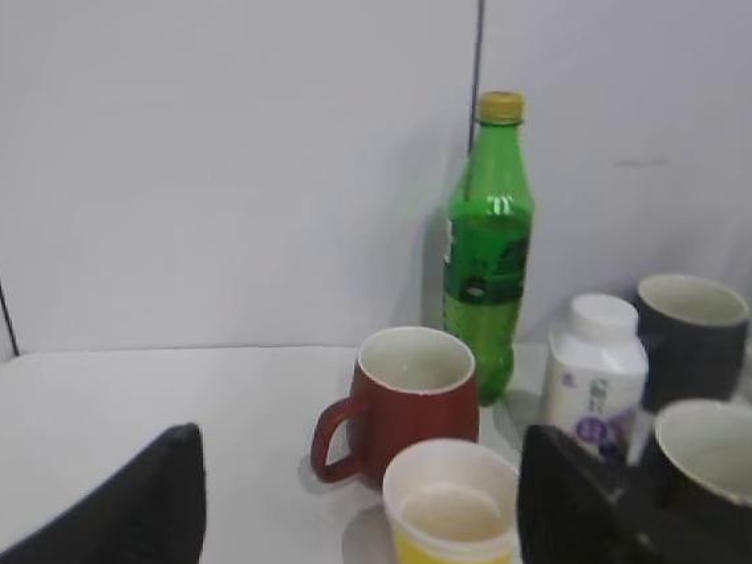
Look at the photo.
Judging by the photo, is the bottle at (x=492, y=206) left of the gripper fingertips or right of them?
Right.
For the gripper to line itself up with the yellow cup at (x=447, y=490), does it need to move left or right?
Right.
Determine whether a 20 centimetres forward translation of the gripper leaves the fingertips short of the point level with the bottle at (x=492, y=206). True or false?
True.
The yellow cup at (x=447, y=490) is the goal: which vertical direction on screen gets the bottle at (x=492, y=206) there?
Down.
